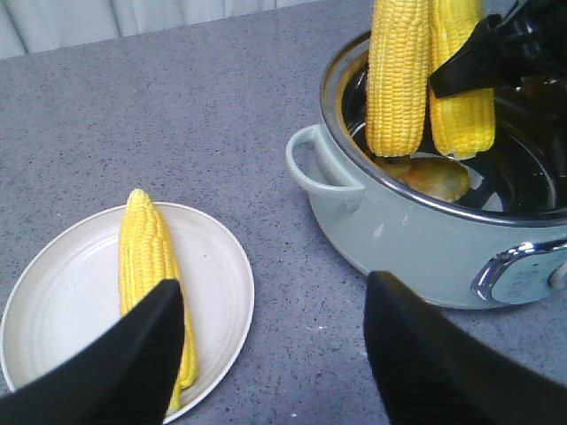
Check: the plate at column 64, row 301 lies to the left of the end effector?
yes
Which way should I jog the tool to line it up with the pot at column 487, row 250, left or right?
right
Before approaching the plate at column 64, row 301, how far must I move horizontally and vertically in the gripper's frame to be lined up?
176 millimetres left; 153 millimetres down
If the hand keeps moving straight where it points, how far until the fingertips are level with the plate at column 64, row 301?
217 millimetres
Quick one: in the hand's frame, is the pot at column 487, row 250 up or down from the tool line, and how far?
68 millimetres down
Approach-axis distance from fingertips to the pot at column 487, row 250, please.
148 millimetres
